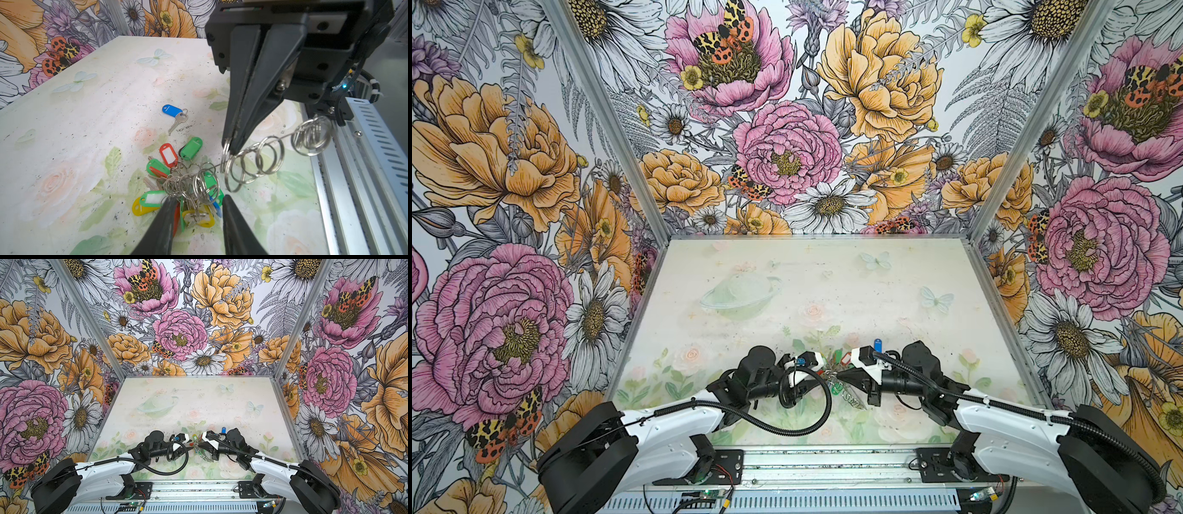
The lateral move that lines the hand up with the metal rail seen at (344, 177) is 21 cm right.
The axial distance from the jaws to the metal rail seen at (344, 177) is 9 cm.
